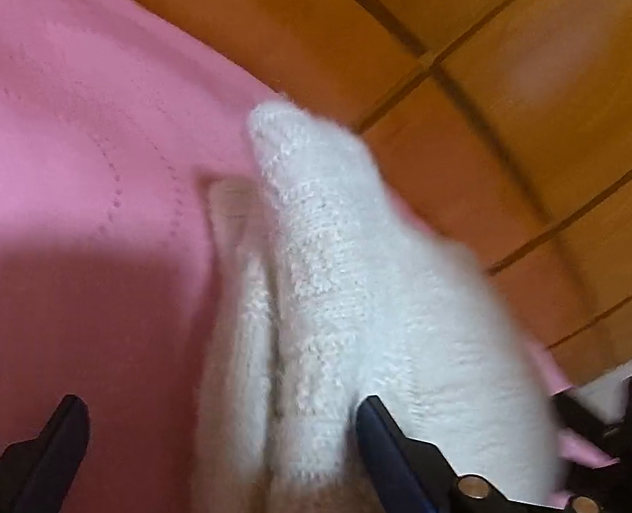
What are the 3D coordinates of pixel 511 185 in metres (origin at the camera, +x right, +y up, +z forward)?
(0.291, 0.106, 0.574)

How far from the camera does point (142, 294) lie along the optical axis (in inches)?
6.80

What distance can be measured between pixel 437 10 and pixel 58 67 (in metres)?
0.379

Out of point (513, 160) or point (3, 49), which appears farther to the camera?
point (513, 160)

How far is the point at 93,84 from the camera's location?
23.5 cm

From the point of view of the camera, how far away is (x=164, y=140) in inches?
9.96

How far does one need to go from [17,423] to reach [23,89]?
7.35 inches

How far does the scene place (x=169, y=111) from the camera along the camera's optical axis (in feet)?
0.924

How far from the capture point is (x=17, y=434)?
0.333 feet

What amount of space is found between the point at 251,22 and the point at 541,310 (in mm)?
753

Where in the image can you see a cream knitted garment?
(369, 289)

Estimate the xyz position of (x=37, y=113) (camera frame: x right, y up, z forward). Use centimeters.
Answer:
(-14.3, 8.1, 18.3)

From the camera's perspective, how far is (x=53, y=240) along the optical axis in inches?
5.97

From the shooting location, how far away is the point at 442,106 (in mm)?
485

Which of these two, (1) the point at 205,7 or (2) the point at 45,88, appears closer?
(2) the point at 45,88

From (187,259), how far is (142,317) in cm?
4.7

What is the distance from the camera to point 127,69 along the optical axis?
275mm

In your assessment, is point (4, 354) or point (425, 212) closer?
point (4, 354)
